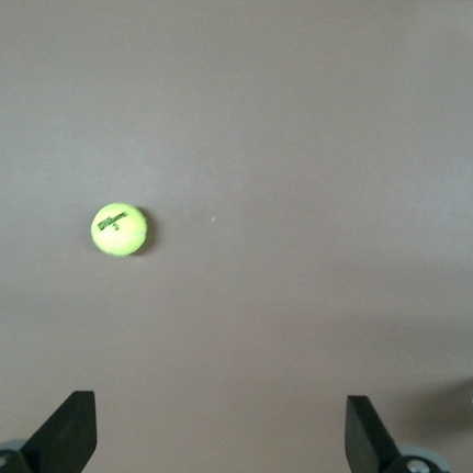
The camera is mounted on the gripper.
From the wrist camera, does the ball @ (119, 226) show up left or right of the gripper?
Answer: Left.
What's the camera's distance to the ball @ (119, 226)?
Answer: About 53.4 cm.
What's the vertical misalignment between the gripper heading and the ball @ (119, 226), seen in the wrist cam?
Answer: Up 6.9 cm.
